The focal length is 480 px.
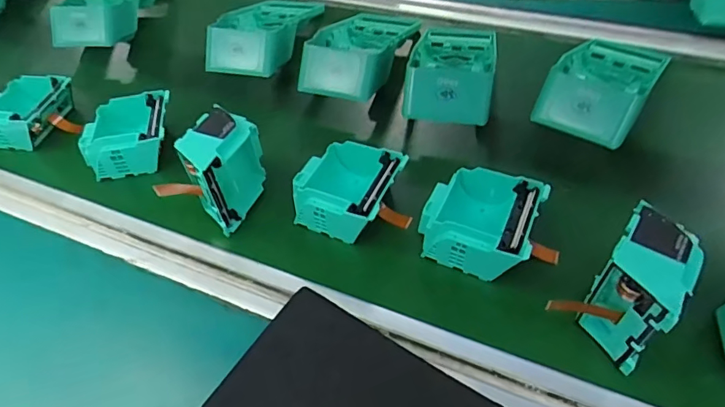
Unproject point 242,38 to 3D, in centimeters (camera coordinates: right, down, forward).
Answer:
(-12.6, -17.3, 50.1)

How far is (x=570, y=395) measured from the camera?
11.18 inches

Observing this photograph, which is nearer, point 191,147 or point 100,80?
point 191,147

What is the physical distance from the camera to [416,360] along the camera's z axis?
29.1 centimetres

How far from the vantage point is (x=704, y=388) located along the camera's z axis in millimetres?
293

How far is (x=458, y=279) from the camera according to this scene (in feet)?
1.155

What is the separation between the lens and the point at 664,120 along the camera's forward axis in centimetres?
50.8

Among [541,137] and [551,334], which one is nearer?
[551,334]

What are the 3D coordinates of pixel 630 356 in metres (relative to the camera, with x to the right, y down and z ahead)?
(0.160, 0.092, 0.286)

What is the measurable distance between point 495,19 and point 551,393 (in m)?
0.453

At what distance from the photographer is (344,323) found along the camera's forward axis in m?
0.313

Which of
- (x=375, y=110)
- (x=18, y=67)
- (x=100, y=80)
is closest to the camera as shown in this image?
(x=375, y=110)

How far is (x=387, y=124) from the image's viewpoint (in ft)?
1.602

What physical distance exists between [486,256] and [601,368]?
100 millimetres

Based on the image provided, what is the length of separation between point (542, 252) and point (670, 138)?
0.256 meters

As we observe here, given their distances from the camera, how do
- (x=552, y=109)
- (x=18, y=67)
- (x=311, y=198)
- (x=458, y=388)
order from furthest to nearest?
(x=18, y=67), (x=552, y=109), (x=311, y=198), (x=458, y=388)

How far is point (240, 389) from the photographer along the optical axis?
28.7cm

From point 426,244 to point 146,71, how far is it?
420mm

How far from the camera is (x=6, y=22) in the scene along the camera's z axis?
0.706m

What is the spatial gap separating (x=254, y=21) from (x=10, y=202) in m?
0.327

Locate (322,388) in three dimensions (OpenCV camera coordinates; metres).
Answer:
(-0.024, 0.112, 0.289)

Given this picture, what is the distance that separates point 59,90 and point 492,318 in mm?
467

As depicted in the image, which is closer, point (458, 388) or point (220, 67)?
point (458, 388)
